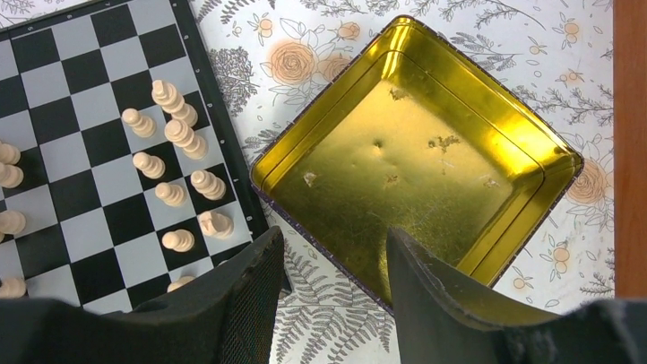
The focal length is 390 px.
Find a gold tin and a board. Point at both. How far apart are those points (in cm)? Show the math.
Gold tin: at (411, 140), depth ≈ 31.6 cm
Board: at (35, 50), depth ≈ 30.7 cm
Difference across the image ≈ 31.1 cm
Depth difference = 31.6 - 30.7 = 0.9 cm
Total distance = sqrt(difference across the image^2 + depth difference^2) = sqrt(31.1^2 + 0.9^2) = 31.1 cm
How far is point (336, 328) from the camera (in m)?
0.29
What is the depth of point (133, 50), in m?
0.31
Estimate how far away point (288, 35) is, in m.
0.33
